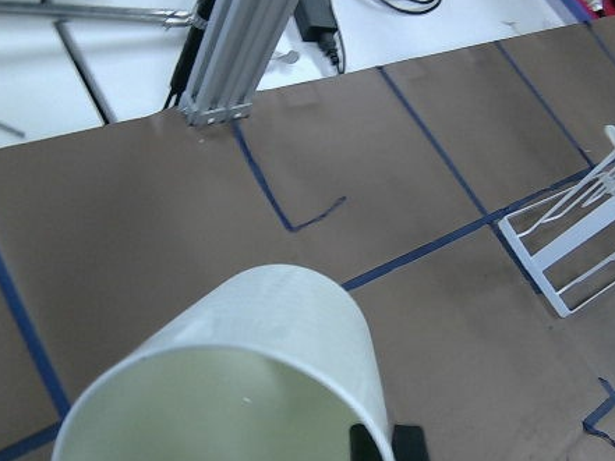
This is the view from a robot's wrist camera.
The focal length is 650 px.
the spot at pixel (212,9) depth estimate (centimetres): 55.8
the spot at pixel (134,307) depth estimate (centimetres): 54.0
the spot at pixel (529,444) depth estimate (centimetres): 61.1
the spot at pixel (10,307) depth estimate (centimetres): 50.5
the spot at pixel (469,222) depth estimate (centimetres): 73.4
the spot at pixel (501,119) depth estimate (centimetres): 85.1
